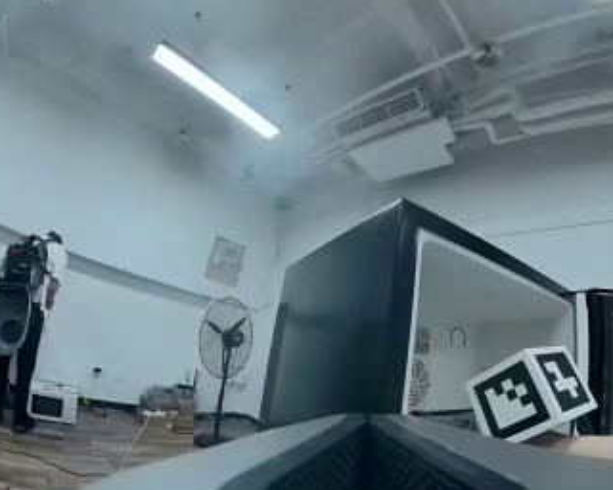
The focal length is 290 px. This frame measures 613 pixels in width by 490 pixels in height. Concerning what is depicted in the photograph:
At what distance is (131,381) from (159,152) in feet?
8.918

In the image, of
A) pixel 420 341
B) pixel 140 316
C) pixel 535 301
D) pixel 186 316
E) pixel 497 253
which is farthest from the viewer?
pixel 186 316

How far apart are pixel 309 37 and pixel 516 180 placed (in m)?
2.274

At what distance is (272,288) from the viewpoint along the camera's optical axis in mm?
4211

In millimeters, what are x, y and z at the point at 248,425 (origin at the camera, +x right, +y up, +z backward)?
(-846, -2304, -3393)

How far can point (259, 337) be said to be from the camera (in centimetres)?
401.2

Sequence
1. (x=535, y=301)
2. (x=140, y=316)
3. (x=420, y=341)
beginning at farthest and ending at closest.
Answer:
(x=140, y=316), (x=420, y=341), (x=535, y=301)

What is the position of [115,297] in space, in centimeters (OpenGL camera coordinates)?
(-217.6, -54.7, -310.1)

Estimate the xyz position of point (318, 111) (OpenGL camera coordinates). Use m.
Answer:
(0.097, 1.478, -3.113)

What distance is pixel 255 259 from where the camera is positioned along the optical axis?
431.4 centimetres

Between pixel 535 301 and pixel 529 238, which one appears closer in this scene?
pixel 535 301

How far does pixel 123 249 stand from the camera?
10.412ft

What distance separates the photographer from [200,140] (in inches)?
139.80

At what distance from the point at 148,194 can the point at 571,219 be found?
4.338 meters

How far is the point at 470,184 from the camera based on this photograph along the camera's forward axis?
2526 mm

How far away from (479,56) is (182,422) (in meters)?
4.275

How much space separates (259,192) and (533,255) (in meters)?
3.705

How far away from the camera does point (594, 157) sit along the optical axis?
168.6 centimetres

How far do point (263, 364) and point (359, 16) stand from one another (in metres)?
3.976

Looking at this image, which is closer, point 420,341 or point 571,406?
point 571,406

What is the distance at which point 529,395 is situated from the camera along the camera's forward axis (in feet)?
0.550

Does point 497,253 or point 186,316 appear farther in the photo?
point 186,316

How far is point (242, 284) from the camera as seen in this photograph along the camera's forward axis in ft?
13.538
